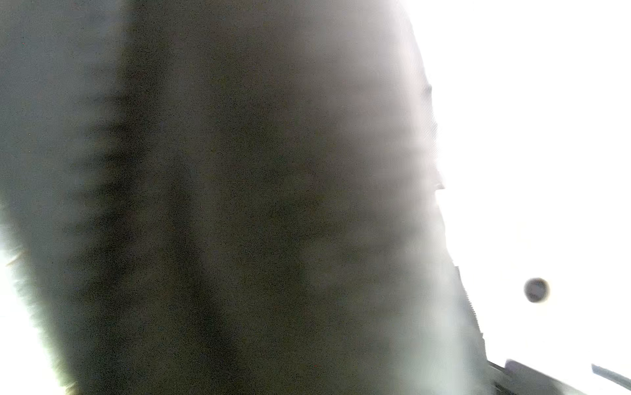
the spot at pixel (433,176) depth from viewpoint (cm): 4.5
